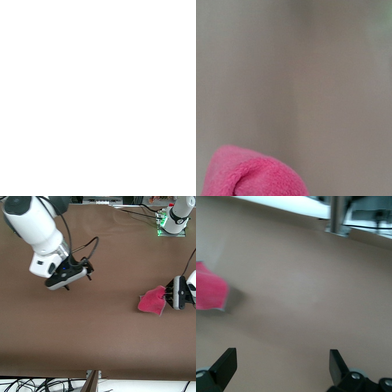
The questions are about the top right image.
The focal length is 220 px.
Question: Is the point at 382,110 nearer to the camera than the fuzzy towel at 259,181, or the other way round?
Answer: the fuzzy towel at 259,181

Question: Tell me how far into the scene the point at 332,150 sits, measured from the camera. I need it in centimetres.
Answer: 49.0 cm

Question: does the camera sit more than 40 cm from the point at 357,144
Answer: yes

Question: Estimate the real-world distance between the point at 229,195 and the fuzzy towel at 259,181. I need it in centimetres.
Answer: 2.4 cm

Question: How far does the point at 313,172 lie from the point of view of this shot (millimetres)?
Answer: 453 mm

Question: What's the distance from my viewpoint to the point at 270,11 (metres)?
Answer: 0.611 m

